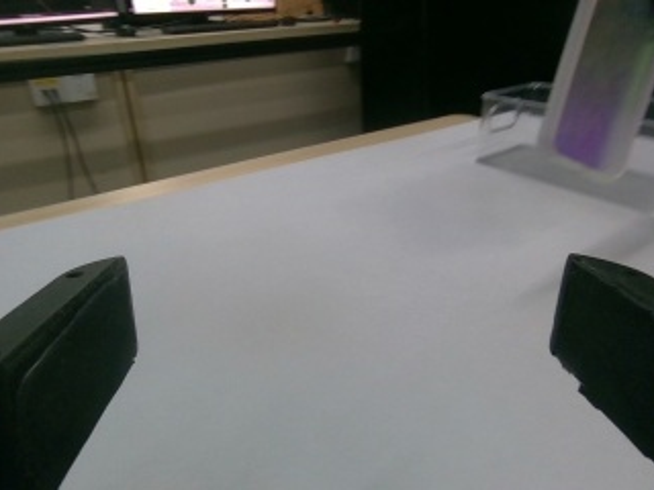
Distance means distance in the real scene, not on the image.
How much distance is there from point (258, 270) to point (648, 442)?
0.848 feet

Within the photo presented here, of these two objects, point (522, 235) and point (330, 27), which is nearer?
point (522, 235)

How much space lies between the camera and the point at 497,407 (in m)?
0.211

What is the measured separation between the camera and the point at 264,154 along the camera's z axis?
5.867 feet

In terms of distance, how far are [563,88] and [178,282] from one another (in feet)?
0.894

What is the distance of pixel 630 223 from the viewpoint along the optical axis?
37.4cm

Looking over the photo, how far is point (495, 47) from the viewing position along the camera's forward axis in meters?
1.218

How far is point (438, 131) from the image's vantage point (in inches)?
24.36

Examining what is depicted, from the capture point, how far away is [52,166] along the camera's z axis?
129.5 cm

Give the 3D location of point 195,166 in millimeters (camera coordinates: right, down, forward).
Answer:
(-491, -292, 1617)

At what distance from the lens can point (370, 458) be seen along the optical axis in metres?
0.187

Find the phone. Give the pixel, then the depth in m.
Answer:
[603, 86], 0.278 m

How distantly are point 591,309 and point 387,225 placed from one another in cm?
28.8

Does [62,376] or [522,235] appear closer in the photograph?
[62,376]

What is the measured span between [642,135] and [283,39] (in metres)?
1.181

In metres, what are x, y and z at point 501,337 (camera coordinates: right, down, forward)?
(0.097, 0.052, 0.253)

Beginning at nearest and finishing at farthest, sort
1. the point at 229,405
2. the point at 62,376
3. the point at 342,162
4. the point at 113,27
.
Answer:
1. the point at 62,376
2. the point at 229,405
3. the point at 342,162
4. the point at 113,27

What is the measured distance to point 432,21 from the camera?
1406mm
